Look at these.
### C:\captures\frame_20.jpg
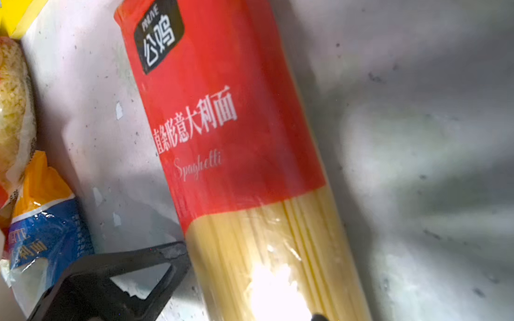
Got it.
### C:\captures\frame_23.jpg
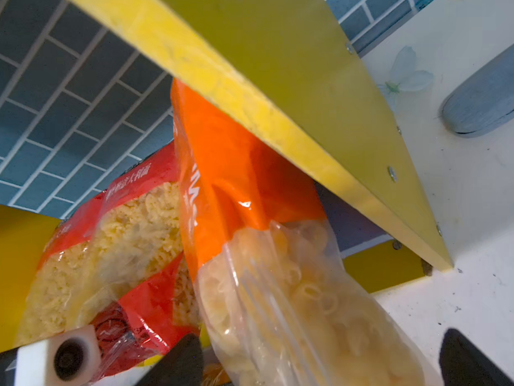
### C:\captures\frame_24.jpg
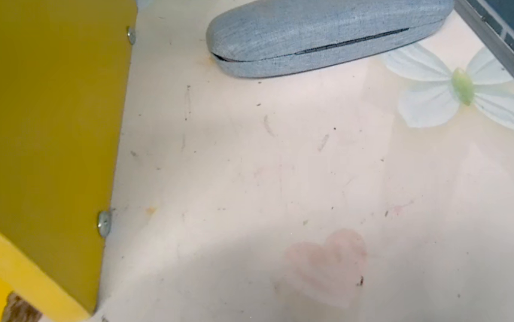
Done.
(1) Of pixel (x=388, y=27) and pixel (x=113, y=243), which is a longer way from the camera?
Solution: pixel (x=388, y=27)
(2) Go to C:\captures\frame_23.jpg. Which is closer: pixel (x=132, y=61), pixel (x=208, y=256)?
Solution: pixel (x=208, y=256)
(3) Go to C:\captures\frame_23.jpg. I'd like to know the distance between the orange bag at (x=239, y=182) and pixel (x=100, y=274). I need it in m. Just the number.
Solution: 0.212
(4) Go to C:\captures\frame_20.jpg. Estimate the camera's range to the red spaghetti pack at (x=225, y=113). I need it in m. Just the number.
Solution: 0.116
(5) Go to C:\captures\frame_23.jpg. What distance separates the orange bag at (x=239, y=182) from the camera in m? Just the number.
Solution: 0.130
